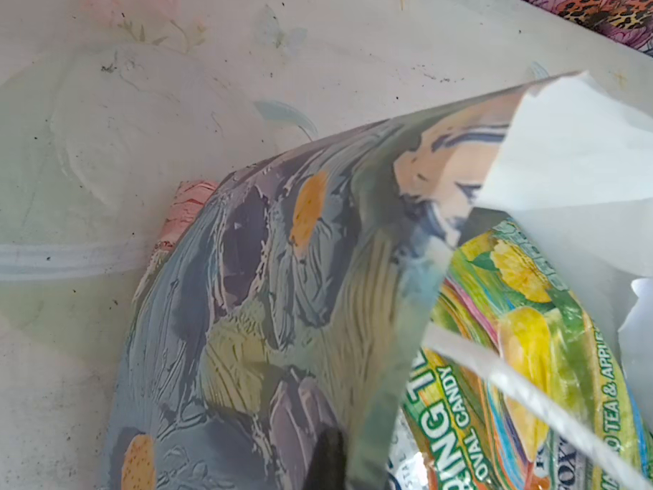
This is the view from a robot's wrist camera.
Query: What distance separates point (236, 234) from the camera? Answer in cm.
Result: 16.0 centimeters
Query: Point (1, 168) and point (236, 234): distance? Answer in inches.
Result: 7.9 inches
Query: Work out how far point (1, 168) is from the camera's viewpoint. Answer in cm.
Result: 28.1 centimeters
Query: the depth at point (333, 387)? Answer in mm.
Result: 96 millimeters
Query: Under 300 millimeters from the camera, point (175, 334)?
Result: Yes
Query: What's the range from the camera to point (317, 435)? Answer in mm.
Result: 99 millimeters
